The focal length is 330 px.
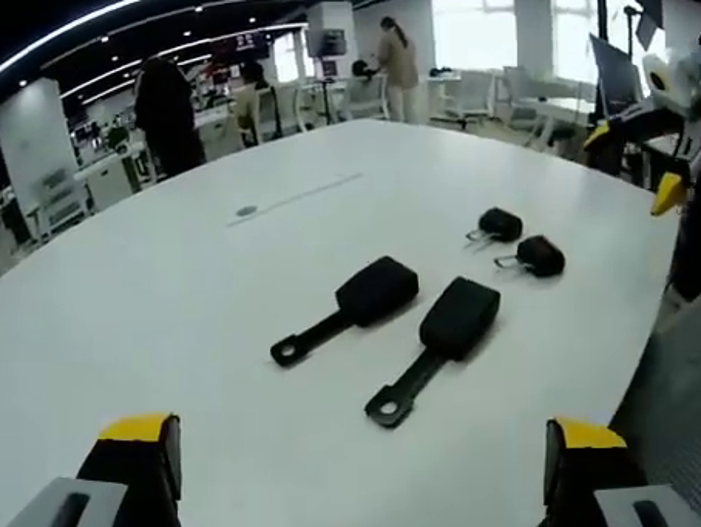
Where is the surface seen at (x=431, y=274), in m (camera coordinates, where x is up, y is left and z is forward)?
(-0.012, -0.090, 0.357)

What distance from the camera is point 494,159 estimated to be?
0.653 m

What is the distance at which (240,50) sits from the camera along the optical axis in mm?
5129

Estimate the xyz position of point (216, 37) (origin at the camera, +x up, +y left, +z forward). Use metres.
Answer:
(4.269, 2.568, 4.799)

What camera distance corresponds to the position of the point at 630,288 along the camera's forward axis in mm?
292

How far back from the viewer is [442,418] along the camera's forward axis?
22.0cm

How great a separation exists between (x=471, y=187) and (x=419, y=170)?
0.402 ft

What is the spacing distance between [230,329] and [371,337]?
14.2 centimetres

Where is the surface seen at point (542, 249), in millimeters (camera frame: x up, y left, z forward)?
(16, -219, 330)

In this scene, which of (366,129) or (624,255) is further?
(366,129)

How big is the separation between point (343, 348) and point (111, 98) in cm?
699.3

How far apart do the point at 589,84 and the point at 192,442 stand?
420.2 centimetres

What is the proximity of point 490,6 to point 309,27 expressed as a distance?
3181 millimetres

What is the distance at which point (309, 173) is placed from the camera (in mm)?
652

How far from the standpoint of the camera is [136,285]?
0.393 metres

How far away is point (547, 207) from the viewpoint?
0.463m

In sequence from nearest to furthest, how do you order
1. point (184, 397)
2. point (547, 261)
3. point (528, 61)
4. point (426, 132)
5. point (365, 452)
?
point (365, 452)
point (184, 397)
point (547, 261)
point (426, 132)
point (528, 61)

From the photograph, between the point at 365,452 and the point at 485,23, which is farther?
the point at 485,23

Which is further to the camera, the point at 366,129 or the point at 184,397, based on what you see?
the point at 366,129

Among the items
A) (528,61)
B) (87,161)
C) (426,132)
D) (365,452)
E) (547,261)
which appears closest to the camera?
(365,452)

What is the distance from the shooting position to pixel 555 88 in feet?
10.267

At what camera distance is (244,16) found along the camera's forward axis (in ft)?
15.128

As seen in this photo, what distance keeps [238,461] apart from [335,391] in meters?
0.096
